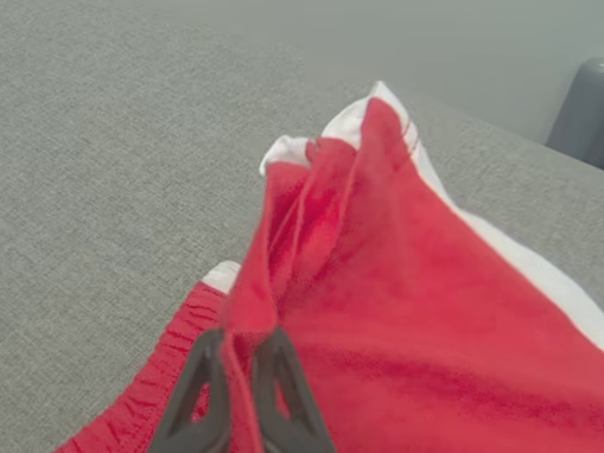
Does the spot at 171,96 lie farther from the camera than the spot at 150,7? Return JSON.

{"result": false}

what is distance of the spot at 45,240 to the camera
I need it in centimeters. Return JSON.

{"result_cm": 24.9}

What distance is the spot at 135,209 from the camera at? I need it in centimeters. Return JSON.

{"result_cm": 26.3}

From where this photo was taken, how far away is the spot at 8,215? I need it in centimeters. Return JSON.

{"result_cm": 25.9}

How far does the camera sit from the spot at 595,113? I need it in centimeters. Return JSON.

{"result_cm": 58.2}

